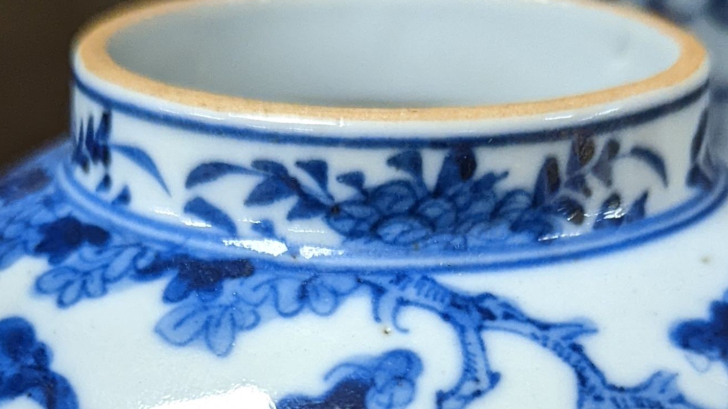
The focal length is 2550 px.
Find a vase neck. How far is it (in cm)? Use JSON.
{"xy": [398, 179], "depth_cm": 28.6}
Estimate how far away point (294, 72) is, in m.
0.347
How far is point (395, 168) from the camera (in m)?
0.286
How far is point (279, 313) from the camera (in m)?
0.285
